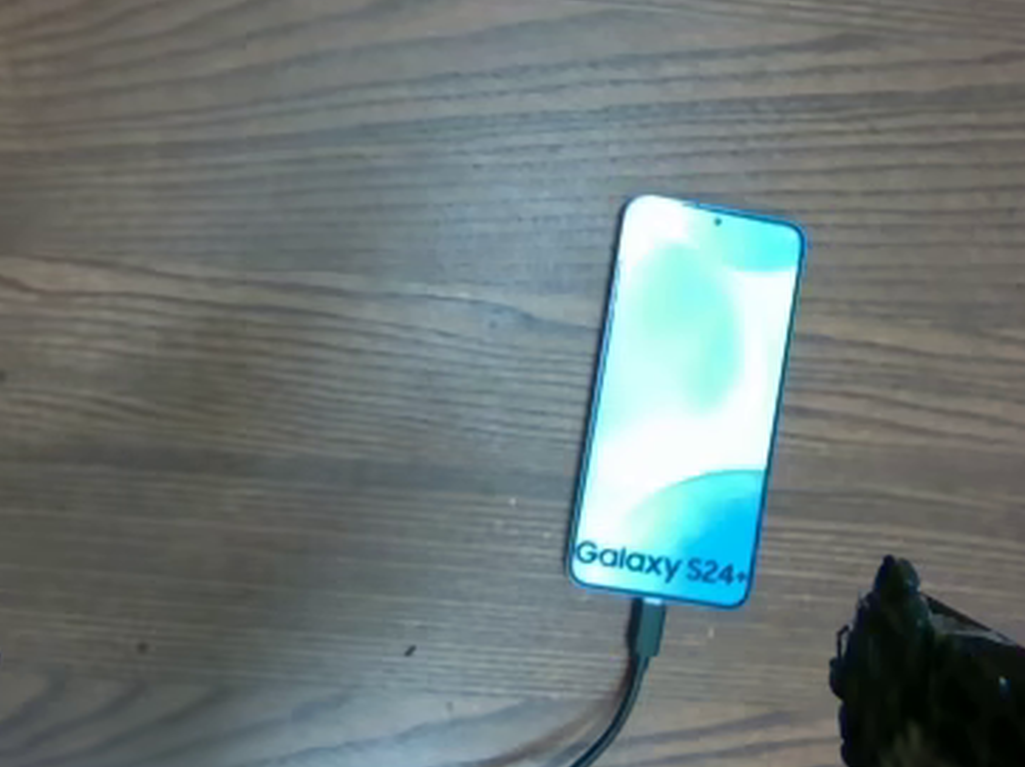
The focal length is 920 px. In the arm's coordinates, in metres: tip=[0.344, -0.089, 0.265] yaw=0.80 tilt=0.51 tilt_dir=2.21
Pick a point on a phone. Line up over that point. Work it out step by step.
Phone: at (663, 544)
Going straight down, the gripper lands at: (365, 425)
Offset right in the picture ≈ 0.119 m
Offset up in the picture ≈ -0.046 m
Picture right, in the arm's axes = (cos(yaw), sin(yaw)) = (cos(0.80), sin(0.80)) = (0.697, 0.717)
Picture up, in the arm's axes = (-sin(yaw), cos(yaw)) = (-0.717, 0.697)
Move = offset right × picture right + offset up × picture up = 0.119 × (0.697, 0.717) + (-0.046) × (-0.717, 0.697) = (0.116, 0.053) m
Goal = tip + move = (0.344, -0.089) + (0.116, 0.053) = (0.460, -0.036) m
Distance to move = √(0.116² + 0.053²) = 0.128 m
Lined up before the move (within 0.02 m)? 0.128 ≥ 0.02, so no
